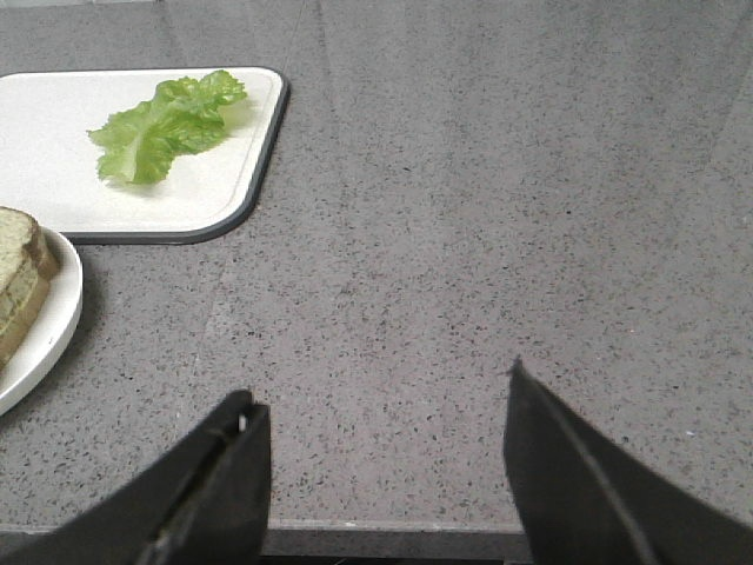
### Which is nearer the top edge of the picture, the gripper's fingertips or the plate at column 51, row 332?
The plate at column 51, row 332 is nearer the top of the picture than the gripper's fingertips.

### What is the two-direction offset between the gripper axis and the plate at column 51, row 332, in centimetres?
To center the plate at column 51, row 332 on the tool axis, the gripper moves 19.8 centimetres left and 8.9 centimetres down.

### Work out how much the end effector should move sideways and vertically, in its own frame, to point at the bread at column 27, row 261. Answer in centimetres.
The gripper should go 21.5 centimetres left and 5.0 centimetres down.

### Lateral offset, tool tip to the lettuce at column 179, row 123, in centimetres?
About 16.5 centimetres left, I think.

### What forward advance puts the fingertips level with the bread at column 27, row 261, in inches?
9.3 inches or so.

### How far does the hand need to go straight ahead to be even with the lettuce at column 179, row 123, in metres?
The lettuce at column 179, row 123 is 0.391 metres ahead.

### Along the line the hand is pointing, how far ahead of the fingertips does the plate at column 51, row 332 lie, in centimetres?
21.7 centimetres forward.

